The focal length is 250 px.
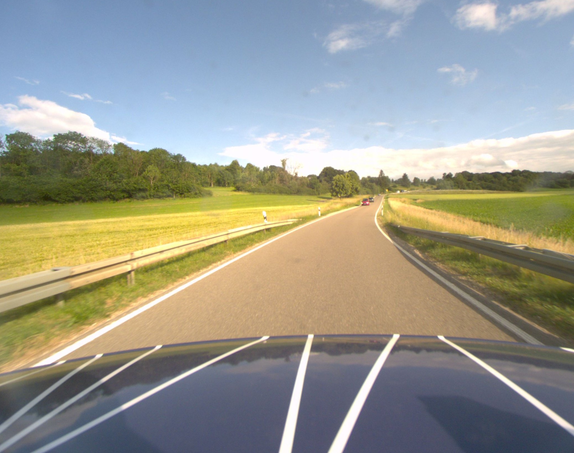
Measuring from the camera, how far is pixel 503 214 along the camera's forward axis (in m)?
39.0

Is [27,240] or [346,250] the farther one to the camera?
[27,240]

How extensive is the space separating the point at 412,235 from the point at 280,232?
683cm

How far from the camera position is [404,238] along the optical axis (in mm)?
10866

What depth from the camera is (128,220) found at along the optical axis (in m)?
46.9

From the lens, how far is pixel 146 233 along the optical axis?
104 feet

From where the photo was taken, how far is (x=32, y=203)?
86663mm

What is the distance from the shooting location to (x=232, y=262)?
766cm

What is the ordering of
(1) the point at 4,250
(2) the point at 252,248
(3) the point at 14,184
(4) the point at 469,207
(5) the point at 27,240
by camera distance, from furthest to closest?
(3) the point at 14,184, (4) the point at 469,207, (5) the point at 27,240, (1) the point at 4,250, (2) the point at 252,248

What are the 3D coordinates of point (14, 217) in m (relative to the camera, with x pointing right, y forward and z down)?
(-60.94, 63.78, -2.25)

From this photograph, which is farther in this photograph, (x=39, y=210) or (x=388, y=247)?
(x=39, y=210)

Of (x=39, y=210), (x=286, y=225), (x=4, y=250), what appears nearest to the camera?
(x=286, y=225)

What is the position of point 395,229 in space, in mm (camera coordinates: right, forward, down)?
(6049, 13390, 188)

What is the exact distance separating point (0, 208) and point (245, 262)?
107 meters

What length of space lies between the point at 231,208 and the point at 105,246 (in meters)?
46.9

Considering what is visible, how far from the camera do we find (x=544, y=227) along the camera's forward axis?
23.6 meters

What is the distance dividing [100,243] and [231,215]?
74.0ft

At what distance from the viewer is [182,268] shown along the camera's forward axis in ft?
22.3

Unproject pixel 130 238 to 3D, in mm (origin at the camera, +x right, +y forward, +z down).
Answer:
(-16767, 29629, 1146)

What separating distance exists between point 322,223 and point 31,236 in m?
36.4

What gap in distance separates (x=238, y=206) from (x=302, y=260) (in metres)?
69.8

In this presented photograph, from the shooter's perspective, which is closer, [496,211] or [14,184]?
[496,211]

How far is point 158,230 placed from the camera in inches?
1376
